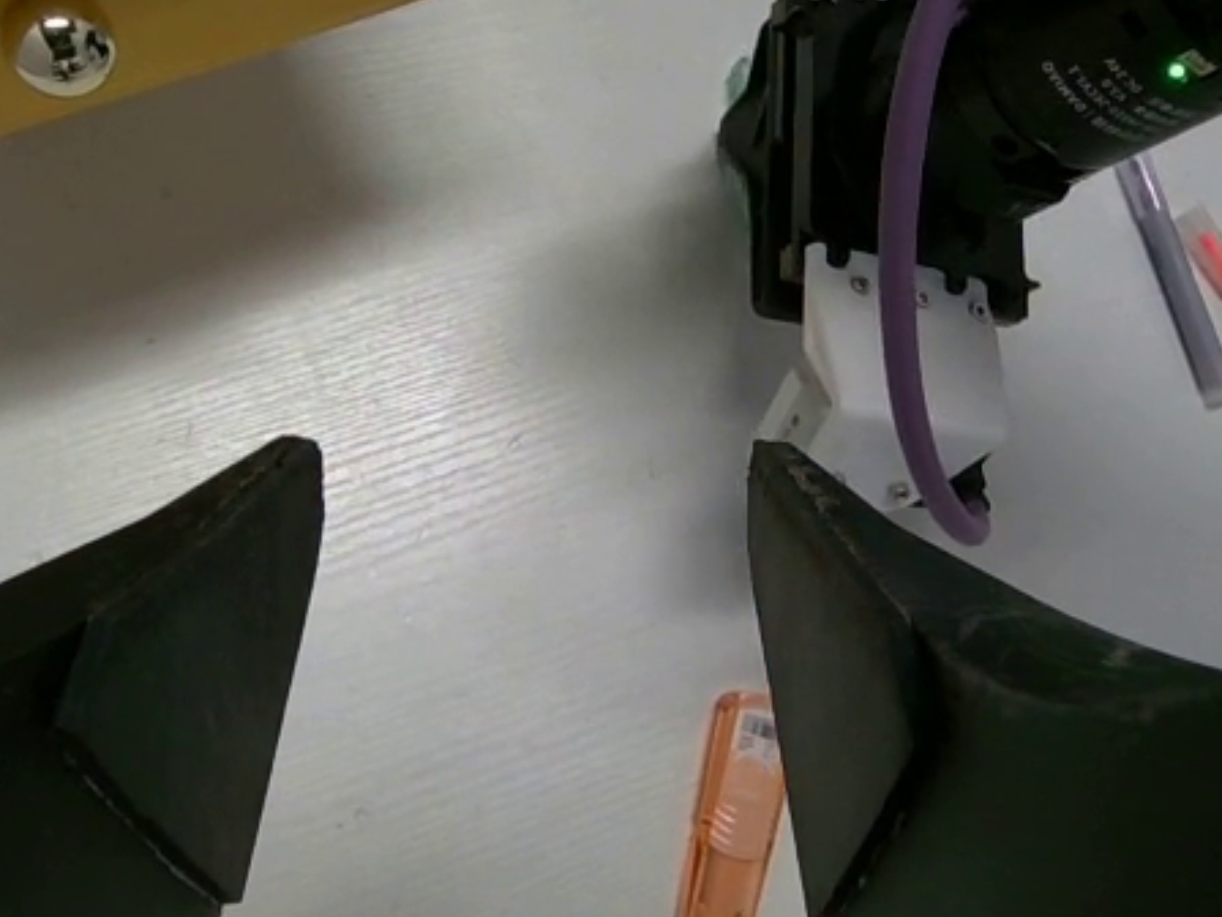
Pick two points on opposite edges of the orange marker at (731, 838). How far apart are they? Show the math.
Physical size ≈ 2.7 cm
Endpoints: (688, 830), (773, 846)
Apparent size = √((773 − 688)² + (846 − 830)²) = 86 px
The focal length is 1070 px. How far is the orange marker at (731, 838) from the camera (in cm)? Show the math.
Depth = focal length × physical size / apparent size = 1070 × 2.7 / 86 = 33.6 cm
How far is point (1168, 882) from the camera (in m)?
0.050
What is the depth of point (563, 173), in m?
0.398
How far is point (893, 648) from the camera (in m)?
0.080
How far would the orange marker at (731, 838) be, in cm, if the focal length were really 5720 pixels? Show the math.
Depth = focal length × physical size / apparent size = 5720 × 2.7 / 86 = 179.6 cm
